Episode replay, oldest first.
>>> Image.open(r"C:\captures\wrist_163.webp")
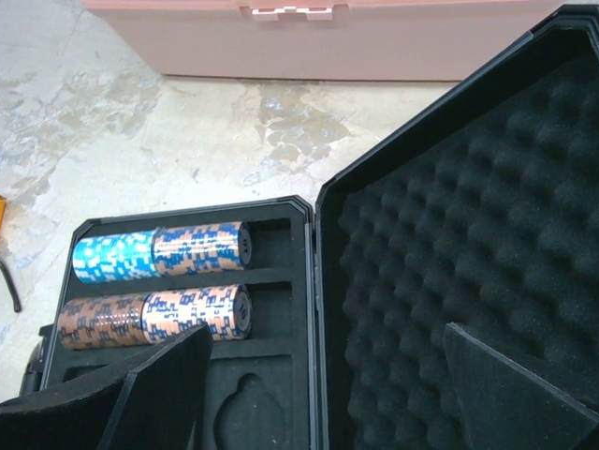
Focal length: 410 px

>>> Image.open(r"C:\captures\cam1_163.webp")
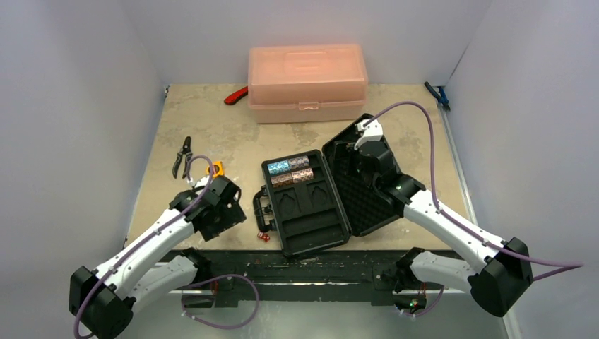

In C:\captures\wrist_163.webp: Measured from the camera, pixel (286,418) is 275 mm away.
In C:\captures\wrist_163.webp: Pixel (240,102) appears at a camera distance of 445 mm.
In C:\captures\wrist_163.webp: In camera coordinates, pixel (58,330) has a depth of 311 mm.
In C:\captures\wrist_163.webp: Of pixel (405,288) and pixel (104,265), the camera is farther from pixel (104,265).
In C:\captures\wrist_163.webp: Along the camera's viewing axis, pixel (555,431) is 71 mm out.
